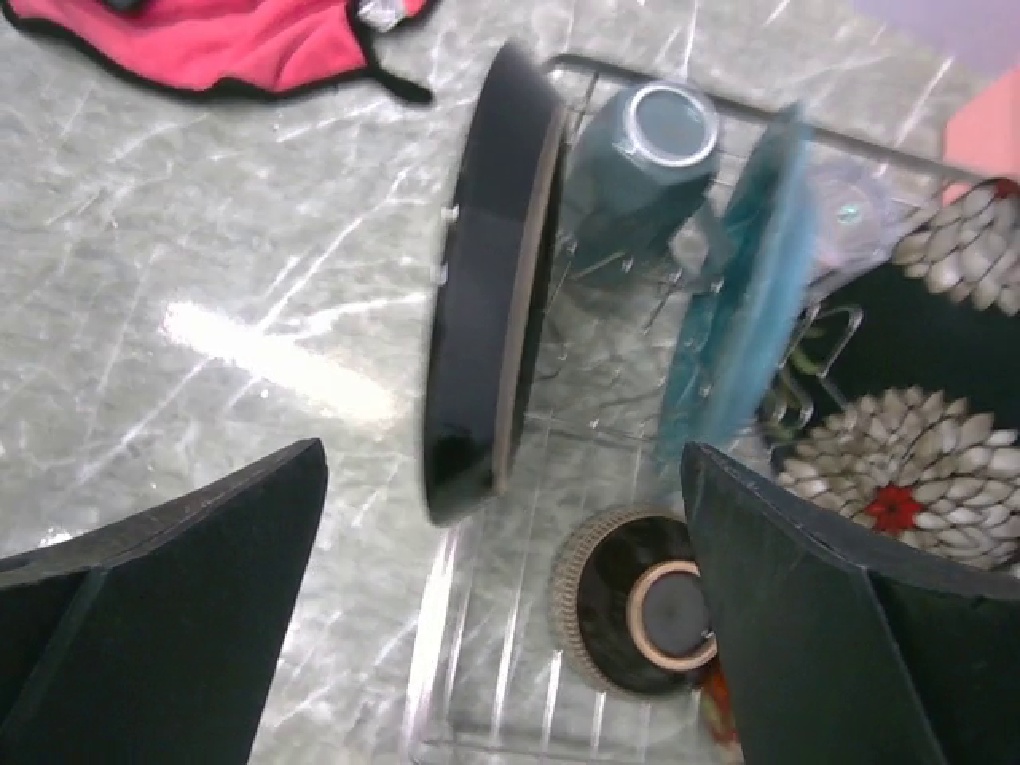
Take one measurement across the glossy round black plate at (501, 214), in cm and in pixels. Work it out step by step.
Real span: about 16.5 cm
Opposite edges: (465, 512), (520, 52)
Apparent span = sqrt((520 - 465)^2 + (512 - 52)^2) = 463 px
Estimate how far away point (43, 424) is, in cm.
36.2
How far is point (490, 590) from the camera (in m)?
0.389
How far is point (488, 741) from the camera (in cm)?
37.2
